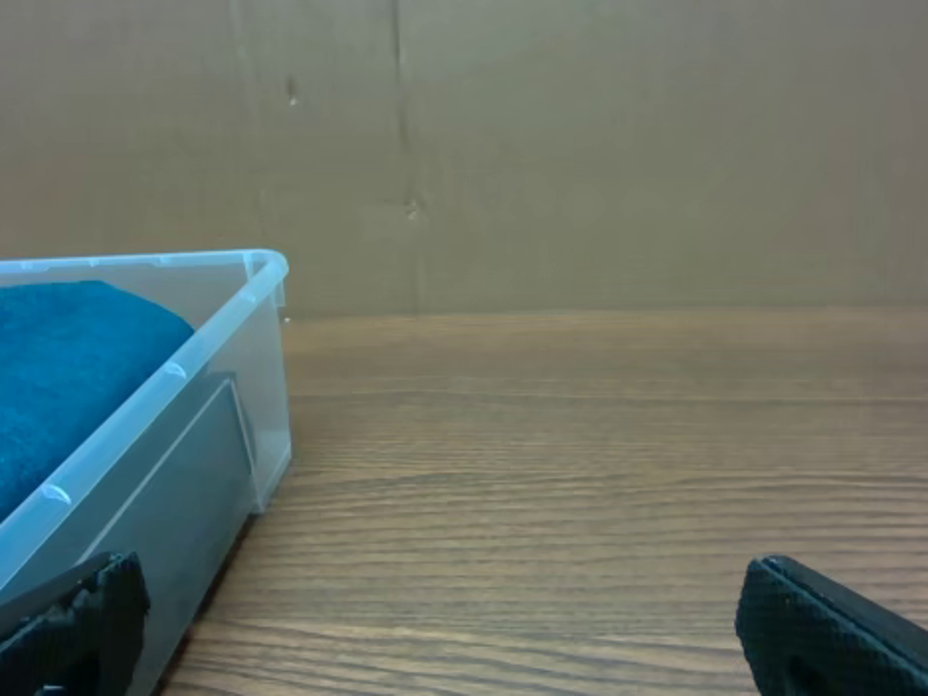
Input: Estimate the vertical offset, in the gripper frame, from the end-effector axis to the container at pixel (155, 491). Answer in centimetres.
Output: The up/down move of the end effector in its own frame that lines it up with the container at pixel (155, 491) is 9.3 centimetres down.
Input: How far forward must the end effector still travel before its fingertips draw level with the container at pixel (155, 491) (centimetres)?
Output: Approximately 14.8 centimetres.
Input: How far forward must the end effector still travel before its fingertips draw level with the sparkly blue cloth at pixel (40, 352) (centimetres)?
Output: Approximately 20.7 centimetres.
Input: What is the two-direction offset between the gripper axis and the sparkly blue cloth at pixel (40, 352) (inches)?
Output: Move 7.7 inches to the left and 2.2 inches down.
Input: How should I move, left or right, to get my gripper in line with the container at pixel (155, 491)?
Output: Left for the container at pixel (155, 491).
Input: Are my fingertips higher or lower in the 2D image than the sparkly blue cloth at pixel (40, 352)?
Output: In the 2D image, the fingertips appear lower than the sparkly blue cloth at pixel (40, 352).
